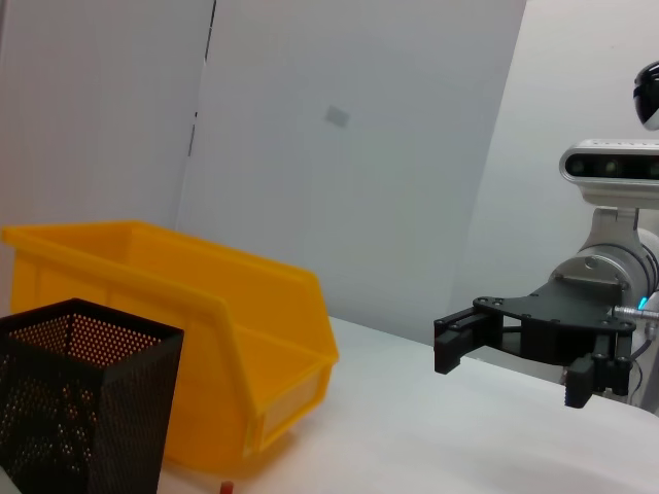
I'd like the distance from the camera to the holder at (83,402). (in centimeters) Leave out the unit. 28.1
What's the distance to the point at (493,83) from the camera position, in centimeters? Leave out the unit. 79.4
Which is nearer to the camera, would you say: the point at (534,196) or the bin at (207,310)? bin at (207,310)
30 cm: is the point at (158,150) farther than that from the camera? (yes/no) yes
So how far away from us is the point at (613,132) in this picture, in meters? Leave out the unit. 2.489
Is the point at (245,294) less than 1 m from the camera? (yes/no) yes
